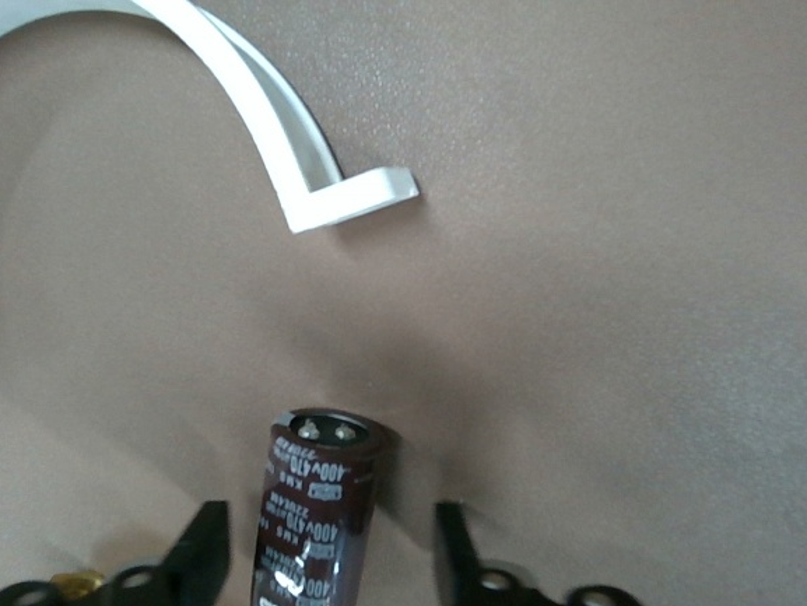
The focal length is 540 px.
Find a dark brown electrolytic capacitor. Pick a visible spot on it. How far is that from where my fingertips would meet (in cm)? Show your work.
Where the fingertips would meet: pixel (329, 546), depth: about 16.4 cm
Dark brown electrolytic capacitor: pixel (320, 469), depth: about 13.0 cm
Ahead = object depth - fingertip depth = 13.0 - 16.4 = -3.4 cm
Right of the fingertips: about 0.0 cm
Down from the fingertips: about -3.2 cm
Total distance = sqrt(ahead^2 + right^2 + down^2) = sqrt((-3.4)^2 + 0.0^2 + (-3.2)^2) = 4.7 cm
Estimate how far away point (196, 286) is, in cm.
15.7
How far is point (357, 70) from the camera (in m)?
0.135
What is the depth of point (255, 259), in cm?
15.1
